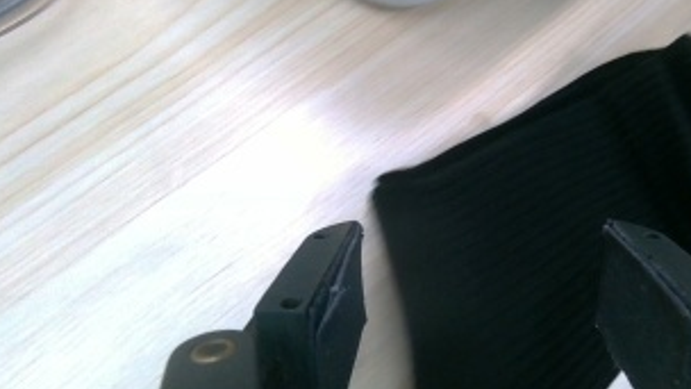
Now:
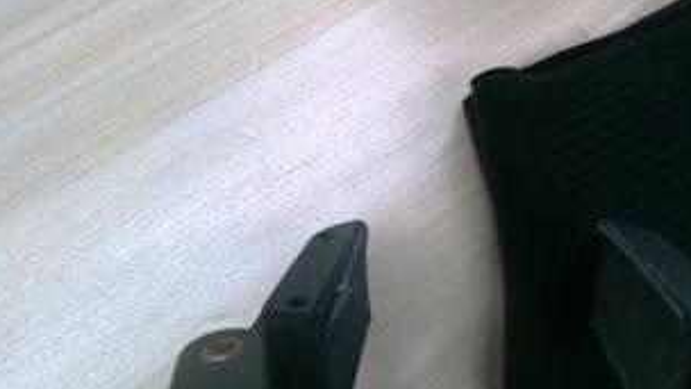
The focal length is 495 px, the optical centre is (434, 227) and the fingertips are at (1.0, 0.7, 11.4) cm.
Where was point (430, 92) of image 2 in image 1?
[343, 189]
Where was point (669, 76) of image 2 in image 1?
[562, 156]
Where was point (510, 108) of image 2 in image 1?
[418, 199]
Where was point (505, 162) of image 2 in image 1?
[410, 251]
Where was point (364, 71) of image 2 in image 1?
[280, 177]
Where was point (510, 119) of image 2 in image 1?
[413, 211]
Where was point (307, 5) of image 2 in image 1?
[225, 121]
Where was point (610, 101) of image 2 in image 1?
[506, 186]
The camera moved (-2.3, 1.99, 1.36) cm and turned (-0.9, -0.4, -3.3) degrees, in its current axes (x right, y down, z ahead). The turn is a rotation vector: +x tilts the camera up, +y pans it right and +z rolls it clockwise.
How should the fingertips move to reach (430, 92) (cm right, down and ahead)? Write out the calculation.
Same point in image 1: (343, 189)
Lens distortion: small
Without the rotation = (343, 189) rotated by (0.9, 0.4, 3.3) degrees = (349, 176)
Shift in y = 176 − 92 = 84 px
Pixels from centre = 176 − 227 = -51 px
Depth = (focal length × move down − pixels from centre × move ahead) / shift = (495 × 1.99 − (-51) × 1.36) / 84 = (985.05 − (-69.36)) / 84 = 1054.41 / 84 = 12.6 cm
Right of the camera = (x − centre x) × depth / focal length = (430 − 434) × 12.6 / 495 = -0.1 cm
Down from the camera = (y − centre y) × depth / focal length = (92 − 227) × 12.6 / 495 = -3.4 cm
Offset = (right, down, depth) − fingertips = (-0.1, -3.4, 12.6) − (1.0, 0.7, 11.4) = (-1.1, -4.1, 1.2) cm
Between the fingers? no
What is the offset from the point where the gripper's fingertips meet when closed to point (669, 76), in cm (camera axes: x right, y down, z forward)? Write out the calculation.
Same point in image 1: (562, 156)
Lens distortion: small
Without the rotation = (562, 156) rotated by (0.9, 0.4, 3.3) degrees = (570, 156)
Shift in x = 570 − 669 = -99 px
Pixels from centre = 570 − 434 = 136 px
Depth = (focal length × move right − pixels from centre × move ahead) / shift = (495 × (-2.3) − 136 × 1.36) / (-99) = (-1138.5 − 184.96) / (-99) = -1323.46 / (-99) = 13.4 cm
Right of the camera = (x − centre x) × depth / focal length = (669 − 434) × 13.4 / 495 = 6.4 cm
Down from the camera = (y − centre y) × depth / focal length = (76 − 227) × 13.4 / 495 = -4.1 cm
Offset = (right, down, depth) − fingertips = (6.4, -4.1, 13.4) − (1.0, 0.7, 11.4) = (5.4, -4.8, 2.0) cm
Between the fingers? no
